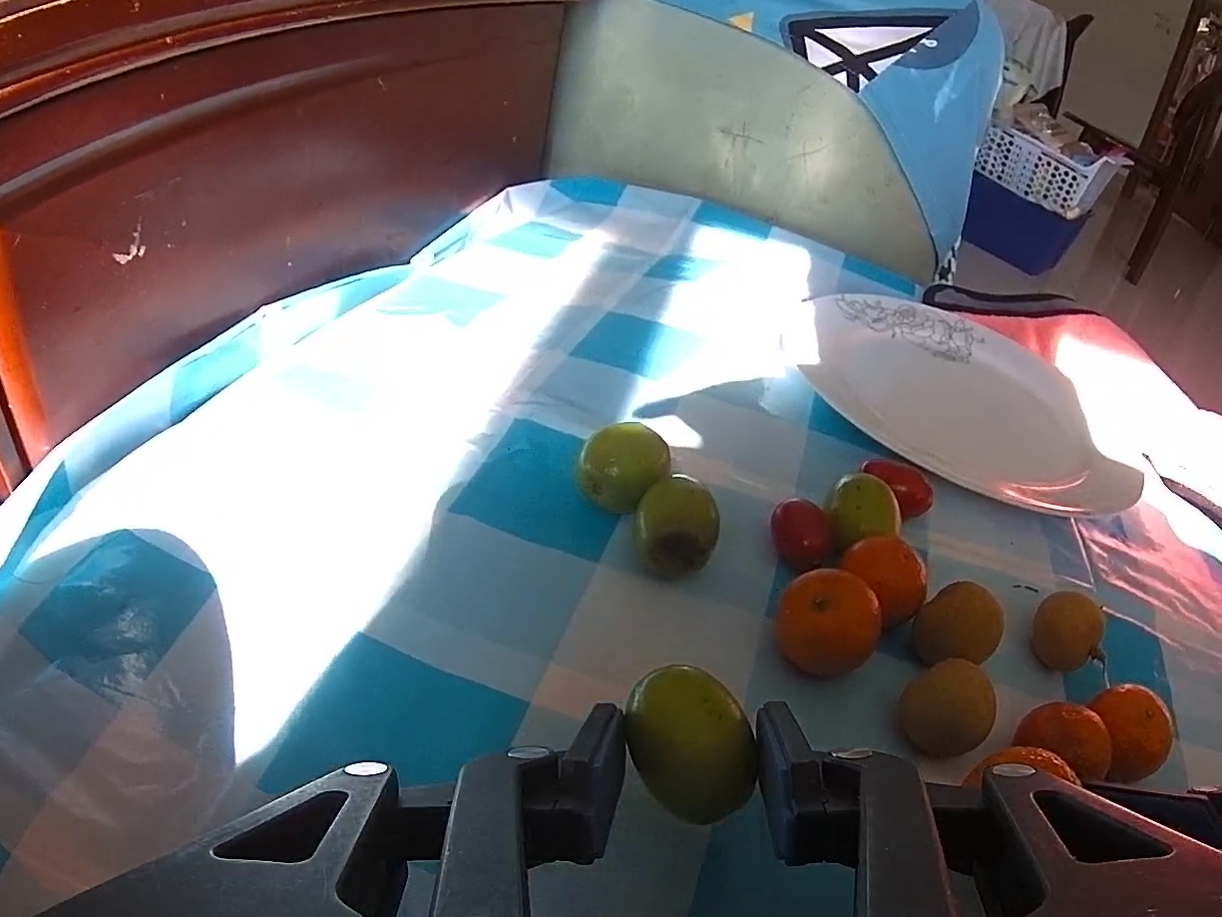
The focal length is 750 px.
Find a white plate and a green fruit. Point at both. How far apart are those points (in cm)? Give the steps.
White plate: at (958, 399), depth ≈ 37.6 cm
Green fruit: at (692, 746), depth ≈ 13.8 cm
Offset across the image ≈ 18.0 cm
Depth offset = 37.6 − 13.8 = 23.8 cm
Total distance = √(offset across the image² + depth offset²) = √(18.0² + 23.8²) = 29.8 cm
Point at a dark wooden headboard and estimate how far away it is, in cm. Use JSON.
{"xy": [138, 156], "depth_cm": 17.6}
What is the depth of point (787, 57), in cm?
43.9
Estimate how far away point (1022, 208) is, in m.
1.626
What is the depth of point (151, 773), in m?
0.152
